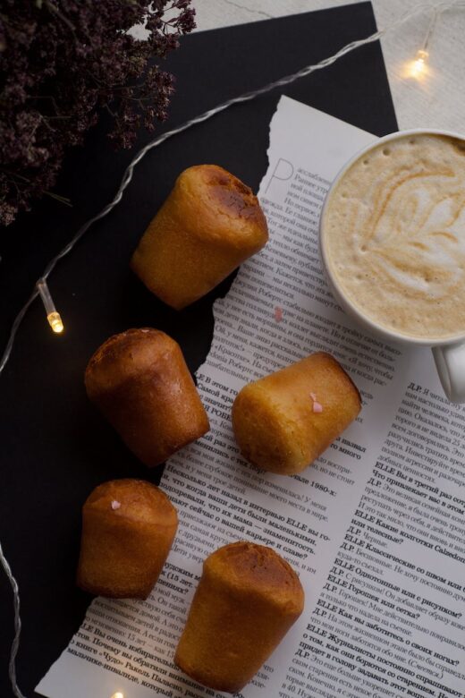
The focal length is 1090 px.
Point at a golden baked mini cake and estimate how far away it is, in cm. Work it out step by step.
Pixel: (239, 616)
Edge pixels: (203, 684), (271, 549)
Apparent span = √((271 - 203)² + (684 - 549)²) = 151 px
Real span ≈ 6.3 cm
Depth = focal length · real span / apparent span = 1090 · 6.3 / 151 = 45.5 cm
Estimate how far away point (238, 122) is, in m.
0.511
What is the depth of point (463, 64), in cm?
52.2
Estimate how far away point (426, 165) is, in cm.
46.7
